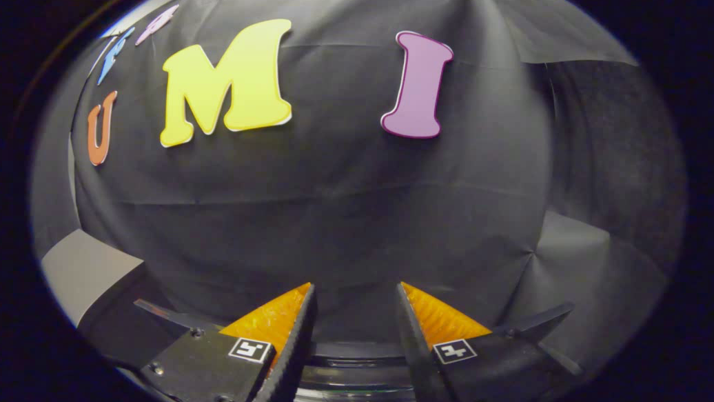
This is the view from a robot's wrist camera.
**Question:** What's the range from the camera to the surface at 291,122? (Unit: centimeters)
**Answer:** 41.5 centimeters

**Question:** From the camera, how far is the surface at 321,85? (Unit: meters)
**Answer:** 0.390 meters

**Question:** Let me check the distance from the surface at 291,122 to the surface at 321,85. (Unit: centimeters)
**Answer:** 10.7 centimeters

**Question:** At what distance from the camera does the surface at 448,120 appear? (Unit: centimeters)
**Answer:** 44.8 centimeters

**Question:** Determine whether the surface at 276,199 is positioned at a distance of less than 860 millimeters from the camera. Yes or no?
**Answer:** Yes

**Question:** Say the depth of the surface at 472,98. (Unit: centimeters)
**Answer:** 41.3 centimeters

